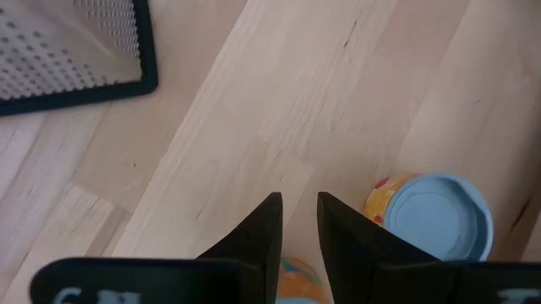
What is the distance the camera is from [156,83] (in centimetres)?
18.0

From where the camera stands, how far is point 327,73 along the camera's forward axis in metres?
0.189

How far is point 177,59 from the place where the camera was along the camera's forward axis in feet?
0.605

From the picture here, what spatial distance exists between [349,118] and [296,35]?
2.70 inches

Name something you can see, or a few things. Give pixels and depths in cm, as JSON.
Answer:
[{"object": "yellow-sided can", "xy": [431, 217], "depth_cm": 16.2}]

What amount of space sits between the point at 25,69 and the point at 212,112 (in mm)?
97

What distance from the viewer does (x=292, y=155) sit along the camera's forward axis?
18.5 centimetres

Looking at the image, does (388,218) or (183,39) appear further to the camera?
(183,39)

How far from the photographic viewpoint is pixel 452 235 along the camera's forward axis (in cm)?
16.2

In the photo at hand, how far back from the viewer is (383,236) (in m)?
0.069

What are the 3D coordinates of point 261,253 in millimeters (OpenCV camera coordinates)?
(-2, 22, 60)

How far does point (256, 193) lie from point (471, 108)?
0.163 metres

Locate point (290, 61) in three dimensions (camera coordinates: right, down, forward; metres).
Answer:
(0.012, -0.064, 0.188)

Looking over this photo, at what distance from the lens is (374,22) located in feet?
0.630

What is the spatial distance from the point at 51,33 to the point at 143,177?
0.095 m

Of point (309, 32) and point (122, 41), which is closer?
point (122, 41)

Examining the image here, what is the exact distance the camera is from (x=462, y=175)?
19.0cm
